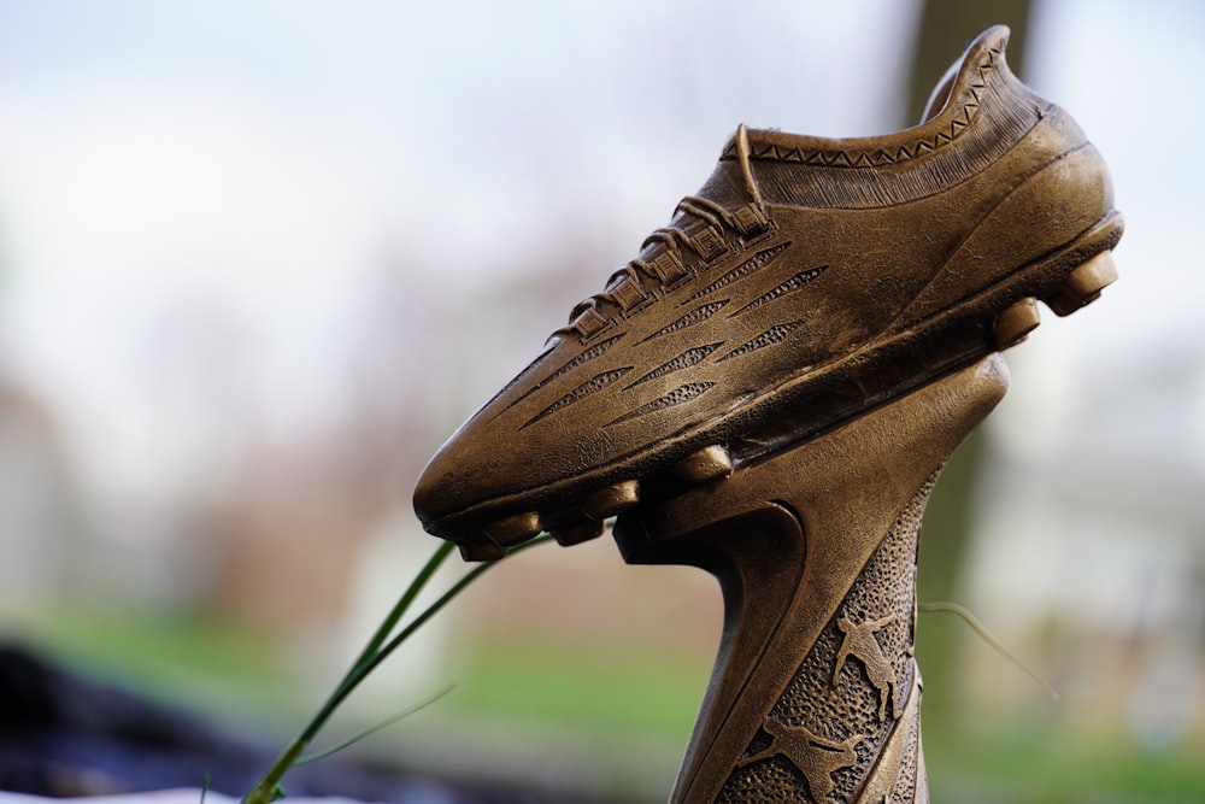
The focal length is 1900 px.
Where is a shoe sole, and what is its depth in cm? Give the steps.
Pixel: (794, 395)
Opposite edges: (462, 555), (1112, 260)
Size in pixels = √((1112 − 462)² + (555 − 260)²) = 714 px
Actual size ≈ 13.0 cm
Depth = focal length × actual size / size in pixels = 1900 × 13.0 / 714 = 34.6 cm
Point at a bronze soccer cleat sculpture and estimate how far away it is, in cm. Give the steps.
Pixel: (791, 306)
Opposite edges: (419, 514), (1085, 138)
Size in pixels = √((1085 − 419)² + (514 − 138)²) = 765 px
Actual size ≈ 14.0 cm
Depth = focal length × actual size / size in pixels = 1900 × 14.0 / 765 = 34.8 cm
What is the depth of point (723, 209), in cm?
35.0
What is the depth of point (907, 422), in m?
0.35
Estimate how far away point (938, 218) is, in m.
0.35
